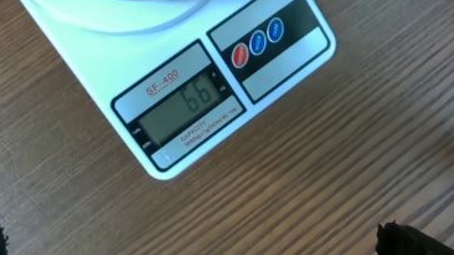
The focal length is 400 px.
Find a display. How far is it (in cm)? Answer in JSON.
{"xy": [196, 96], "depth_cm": 25.1}
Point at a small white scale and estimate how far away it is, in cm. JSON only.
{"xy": [218, 47], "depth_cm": 25.2}
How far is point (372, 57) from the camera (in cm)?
28.7
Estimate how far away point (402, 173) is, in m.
0.288
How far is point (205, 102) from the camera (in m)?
0.253
